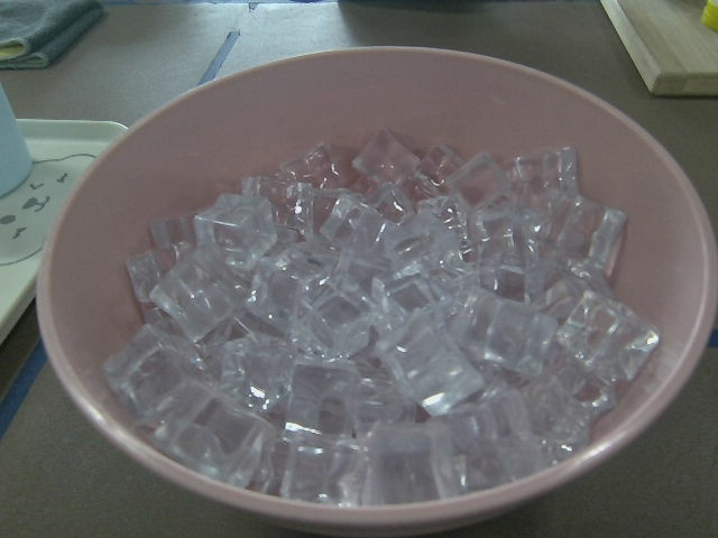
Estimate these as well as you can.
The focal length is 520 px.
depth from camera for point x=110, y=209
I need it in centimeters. about 19.2 cm
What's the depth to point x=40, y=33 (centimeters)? about 46.4 cm
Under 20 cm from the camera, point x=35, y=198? no
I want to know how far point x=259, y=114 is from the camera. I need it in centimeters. about 23.6 cm
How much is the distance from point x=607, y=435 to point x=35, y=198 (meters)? about 0.349 m
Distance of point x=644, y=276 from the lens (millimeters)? about 172 mm
